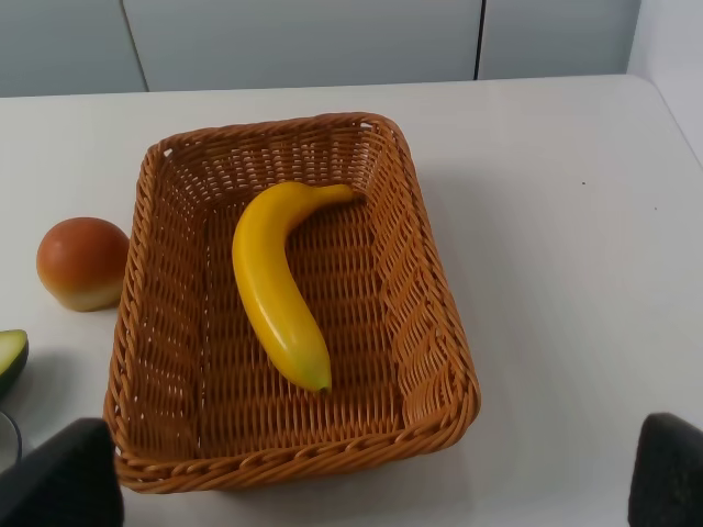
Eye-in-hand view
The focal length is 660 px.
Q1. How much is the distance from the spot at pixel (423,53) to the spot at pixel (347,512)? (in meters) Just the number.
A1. 0.524

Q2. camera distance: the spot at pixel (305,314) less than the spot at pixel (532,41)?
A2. Yes.

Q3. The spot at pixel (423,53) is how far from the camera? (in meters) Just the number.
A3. 0.734

